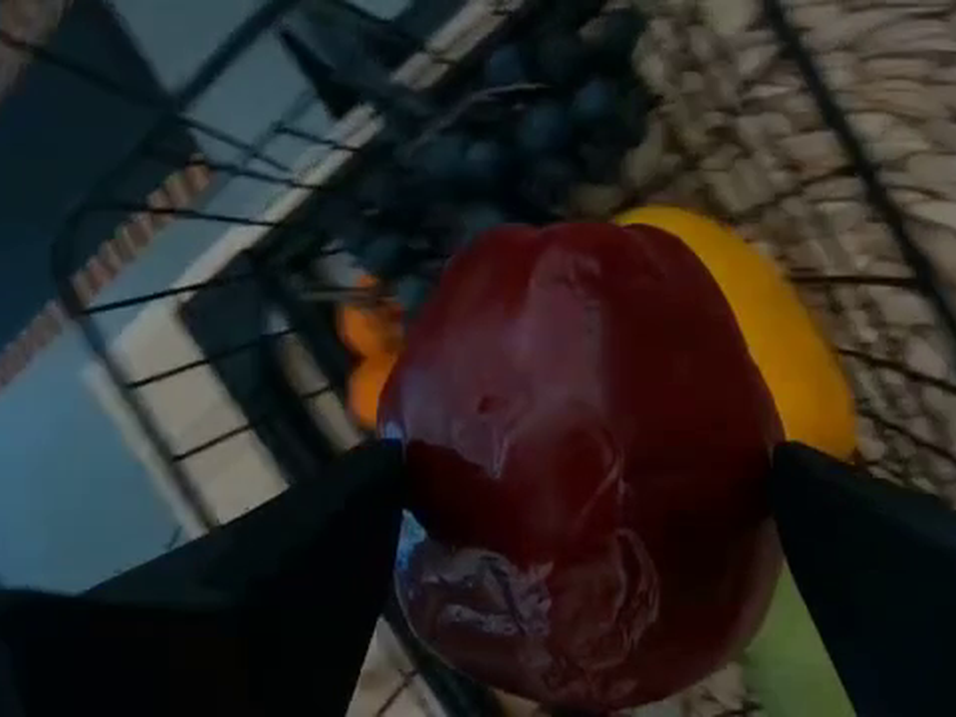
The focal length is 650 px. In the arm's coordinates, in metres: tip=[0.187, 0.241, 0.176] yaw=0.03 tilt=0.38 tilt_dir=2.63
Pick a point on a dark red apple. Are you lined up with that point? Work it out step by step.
Dark red apple: pixel (578, 409)
Where the gripper would land: (599, 476)
Offset right in the image ~ 0.003 m
Offset up in the image ~ 0.017 m
Image right, in the arm's axes = (cos(yaw), sin(yaw)) = (cos(0.03), sin(0.03)) = (1.000, 0.030)
Image up, in the arm's axes = (-sin(yaw), cos(yaw)) = (-0.030, 1.000)
Move = offset right * image right + offset up * image up = 0.003 * (1.000, 0.030) + 0.017 * (-0.030, 1.000) = (0.002, 0.017) m
New position = tip + move = (0.187, 0.241) + (0.002, 0.017) = (0.189, 0.258) m
Distance to move = sqrt(0.002**2 + 0.017**2) = 0.017 m
Lined up (within 0.02 m)? 0.017 < 0.02, so yes
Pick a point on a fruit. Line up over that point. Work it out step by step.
Fruit: pixel (789, 349)
Where the gripper would land: (599, 476)
Offset right in the image ~ 0.034 m
Offset up in the image ~ 0.007 m
Image right, in the arm's axes = (cos(yaw), sin(yaw)) = (cos(0.03), sin(0.03)) = (1.000, 0.030)
Image up, in the arm's axes = (-sin(yaw), cos(yaw)) = (-0.030, 1.000)
Move = offset right * image right + offset up * image up = 0.034 * (1.000, 0.030) + 0.007 * (-0.030, 1.000) = (0.034, 0.008) m
New position = tip + move = (0.187, 0.241) + (0.034, 0.008) = (0.221, 0.249) m
Distance to move = sqrt(0.034**2 + 0.008**2) = 0.035 m
Lined up before moving (within 0.02 m)? 0.035 >= 0.02, so no
